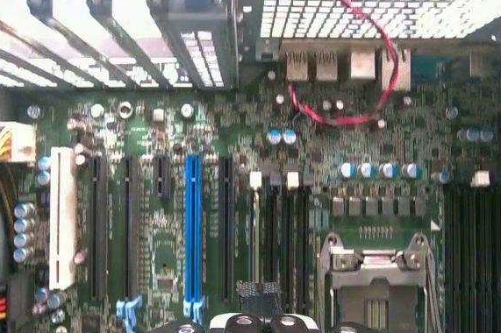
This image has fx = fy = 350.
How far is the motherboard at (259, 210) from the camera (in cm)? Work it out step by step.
Physical span ≈ 27.2 cm
Edges: (21, 220), (444, 204)
Apparent span = sqrt((444 - 21)^2 + (220 - 204)^2) = 423 px
Depth = focal length * physical span / apparent span = 350 * 27.2 / 423 = 22.5 cm
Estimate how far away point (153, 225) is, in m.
0.224
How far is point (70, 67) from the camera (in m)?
0.179
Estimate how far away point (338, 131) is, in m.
0.224
